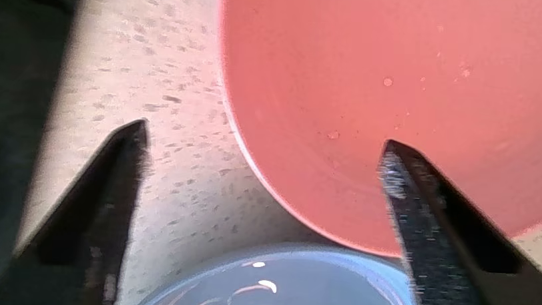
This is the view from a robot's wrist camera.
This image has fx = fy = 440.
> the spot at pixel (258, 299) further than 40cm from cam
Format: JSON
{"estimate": false}
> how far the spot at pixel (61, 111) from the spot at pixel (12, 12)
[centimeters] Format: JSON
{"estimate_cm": 4.1}
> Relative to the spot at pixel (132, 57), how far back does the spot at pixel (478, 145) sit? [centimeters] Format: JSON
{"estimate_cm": 5.6}
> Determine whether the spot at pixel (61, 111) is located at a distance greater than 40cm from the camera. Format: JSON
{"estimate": false}
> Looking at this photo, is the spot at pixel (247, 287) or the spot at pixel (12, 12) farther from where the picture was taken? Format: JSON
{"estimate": "spot at pixel (247, 287)"}
